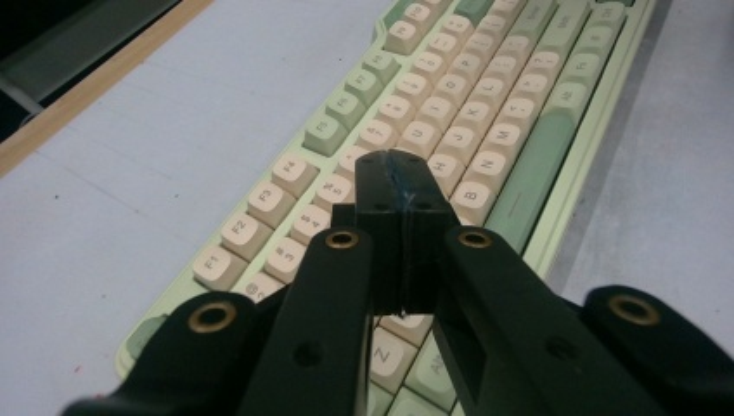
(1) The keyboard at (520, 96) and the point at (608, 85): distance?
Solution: About 45mm
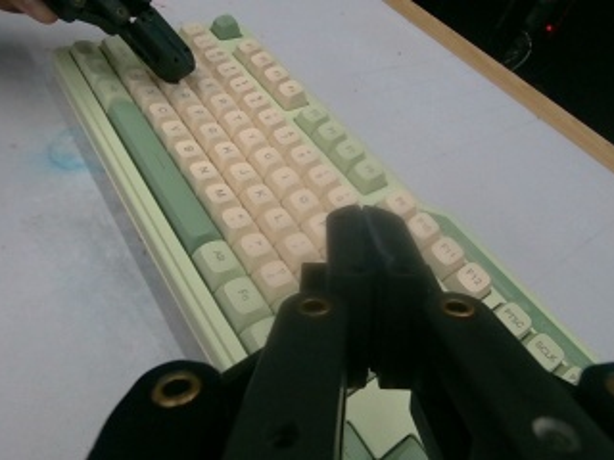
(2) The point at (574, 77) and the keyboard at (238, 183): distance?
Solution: About 1857mm
